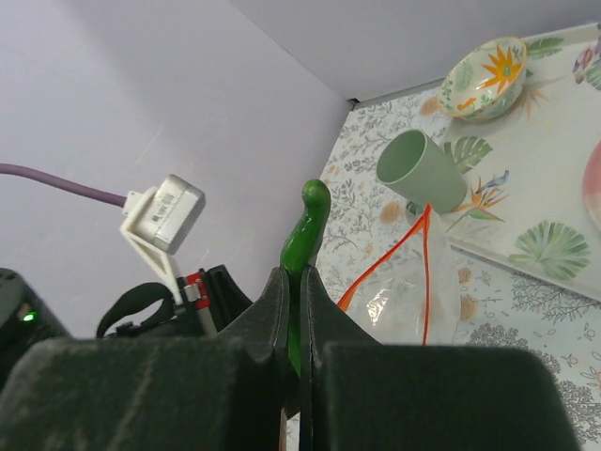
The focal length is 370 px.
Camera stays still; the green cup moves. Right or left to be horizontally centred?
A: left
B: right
A

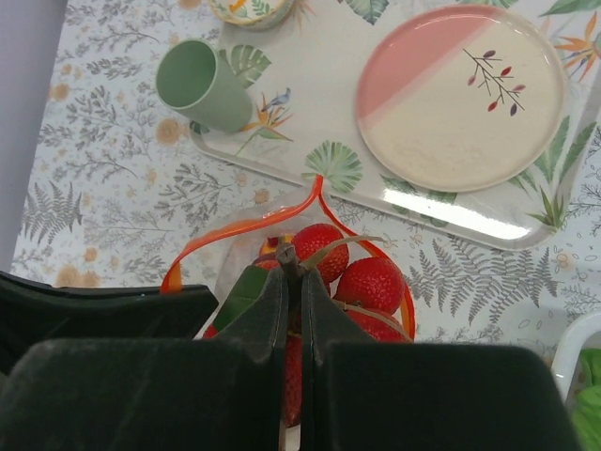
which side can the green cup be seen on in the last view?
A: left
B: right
A

